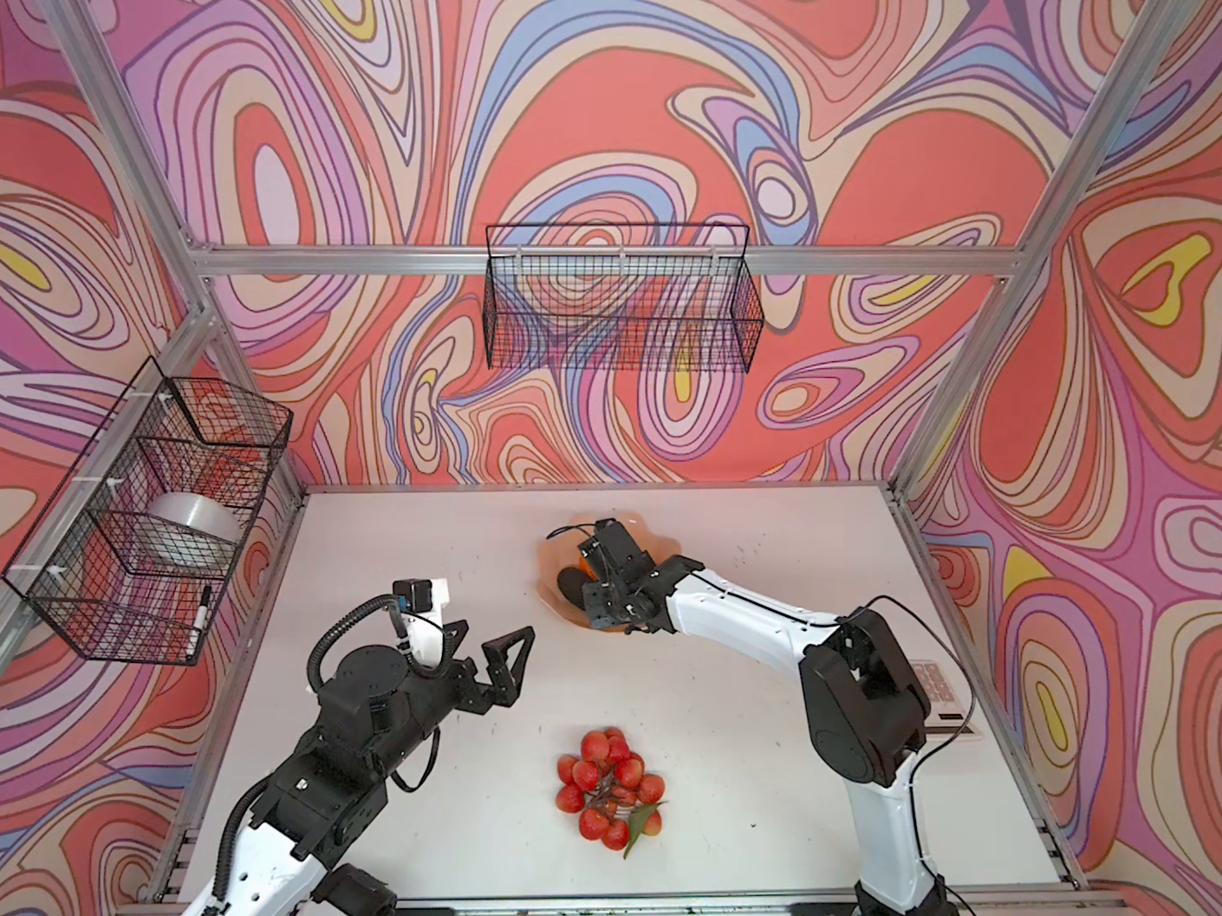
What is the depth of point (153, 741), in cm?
85.3
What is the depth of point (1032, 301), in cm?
94.0
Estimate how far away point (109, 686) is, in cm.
77.6
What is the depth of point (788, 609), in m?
0.598
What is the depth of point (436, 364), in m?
1.078
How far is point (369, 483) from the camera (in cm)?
127.3
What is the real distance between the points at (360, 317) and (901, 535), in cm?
102.7
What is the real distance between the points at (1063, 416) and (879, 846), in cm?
65.3
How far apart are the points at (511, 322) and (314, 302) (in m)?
0.308
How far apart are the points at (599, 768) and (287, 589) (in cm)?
62.6
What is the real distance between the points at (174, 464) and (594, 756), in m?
0.640
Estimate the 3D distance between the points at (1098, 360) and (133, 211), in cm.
126.3
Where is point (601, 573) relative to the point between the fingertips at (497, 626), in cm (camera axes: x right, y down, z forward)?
12.0, -5.8, 6.7
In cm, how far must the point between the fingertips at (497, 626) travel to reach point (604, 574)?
15.1
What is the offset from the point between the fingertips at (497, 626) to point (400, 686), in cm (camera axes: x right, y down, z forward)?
-5.8, 2.6, -18.9
